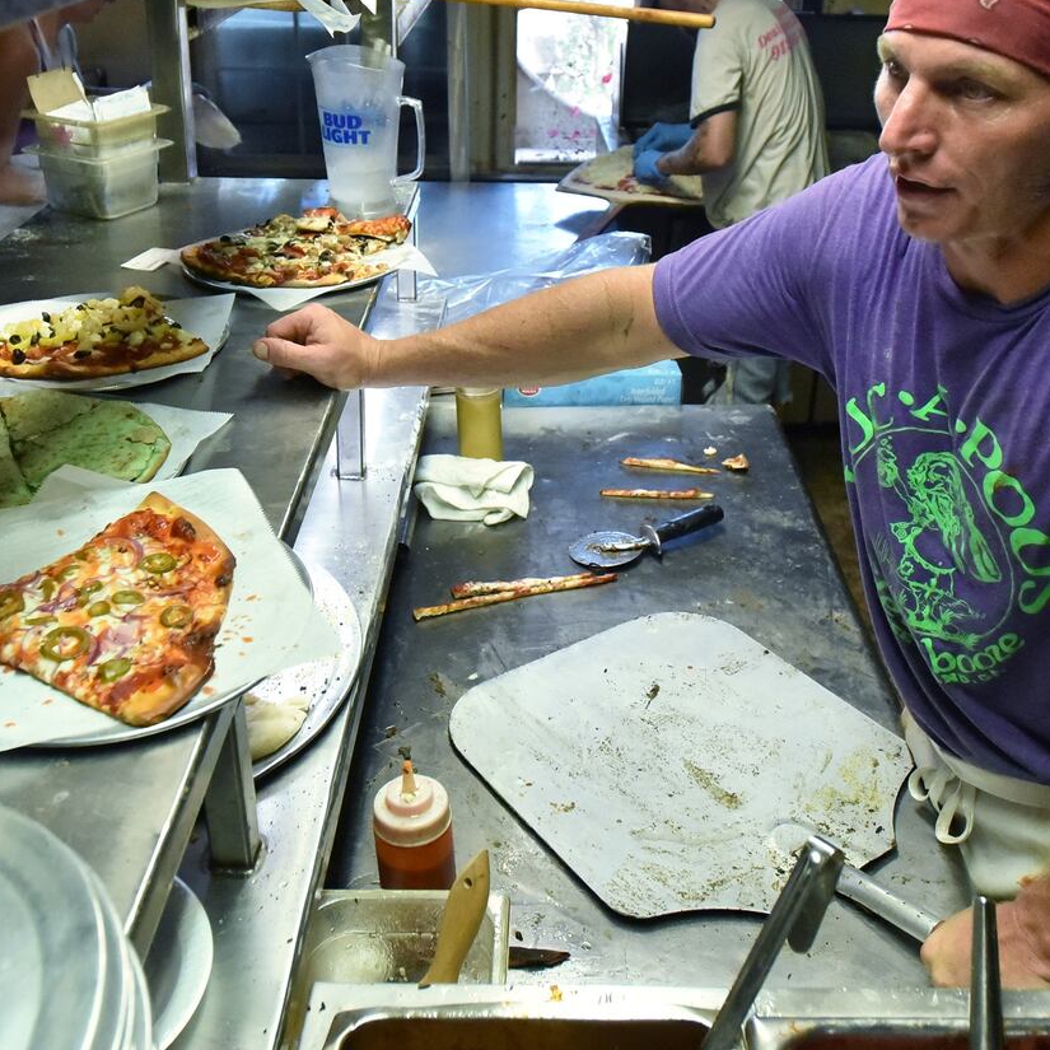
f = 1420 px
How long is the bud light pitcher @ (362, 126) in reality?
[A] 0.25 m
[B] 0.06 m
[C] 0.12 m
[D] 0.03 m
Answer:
[A]
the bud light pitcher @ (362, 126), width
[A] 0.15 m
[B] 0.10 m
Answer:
[A]
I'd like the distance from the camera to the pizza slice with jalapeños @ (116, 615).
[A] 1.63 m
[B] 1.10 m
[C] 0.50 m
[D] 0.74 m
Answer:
[B]
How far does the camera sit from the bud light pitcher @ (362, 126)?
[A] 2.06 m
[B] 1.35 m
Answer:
[A]
